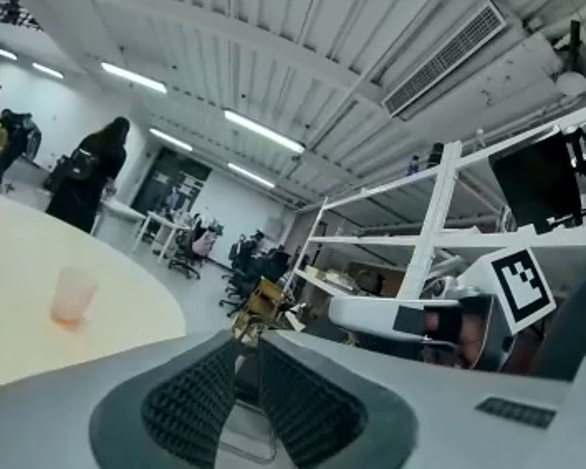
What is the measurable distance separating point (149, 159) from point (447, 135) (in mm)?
5074

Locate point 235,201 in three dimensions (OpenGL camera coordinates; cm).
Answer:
(-114.5, 66.5, -490.5)

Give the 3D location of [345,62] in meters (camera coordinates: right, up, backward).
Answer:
(0.567, 1.670, -2.140)

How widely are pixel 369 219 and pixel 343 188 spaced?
2.099 metres

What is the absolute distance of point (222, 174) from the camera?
4.782 metres

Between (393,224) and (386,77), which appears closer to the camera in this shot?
(386,77)

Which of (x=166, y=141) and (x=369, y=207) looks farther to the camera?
(x=166, y=141)

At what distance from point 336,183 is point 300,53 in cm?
293.7

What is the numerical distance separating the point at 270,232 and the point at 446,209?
13.596ft

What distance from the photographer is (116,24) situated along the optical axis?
7.180 ft

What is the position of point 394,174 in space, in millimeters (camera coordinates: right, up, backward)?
(1460, 819, -3440)

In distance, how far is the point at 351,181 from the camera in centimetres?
441.8

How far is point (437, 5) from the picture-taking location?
49.53 inches

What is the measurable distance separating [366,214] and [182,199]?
357.4 centimetres

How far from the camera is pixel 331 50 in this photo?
2.052 meters

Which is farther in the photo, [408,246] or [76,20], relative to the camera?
[76,20]

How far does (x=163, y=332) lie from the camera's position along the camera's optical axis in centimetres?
60.4

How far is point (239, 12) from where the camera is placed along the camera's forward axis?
1.838 meters

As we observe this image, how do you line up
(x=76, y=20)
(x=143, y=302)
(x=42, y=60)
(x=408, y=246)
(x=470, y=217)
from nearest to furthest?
(x=143, y=302) < (x=408, y=246) < (x=470, y=217) < (x=76, y=20) < (x=42, y=60)

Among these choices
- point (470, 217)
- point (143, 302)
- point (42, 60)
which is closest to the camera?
point (143, 302)

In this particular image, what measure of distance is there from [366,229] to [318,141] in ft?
5.400

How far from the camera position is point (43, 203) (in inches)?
115.99

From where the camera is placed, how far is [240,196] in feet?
16.143
